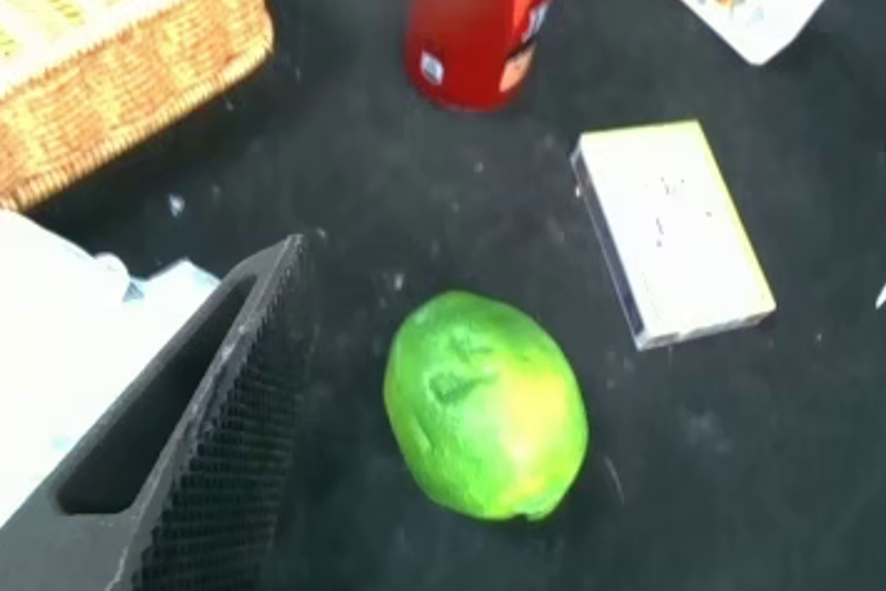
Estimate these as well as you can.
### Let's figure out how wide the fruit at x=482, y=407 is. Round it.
approx. 7 centimetres

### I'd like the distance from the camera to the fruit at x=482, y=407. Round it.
approx. 25 centimetres

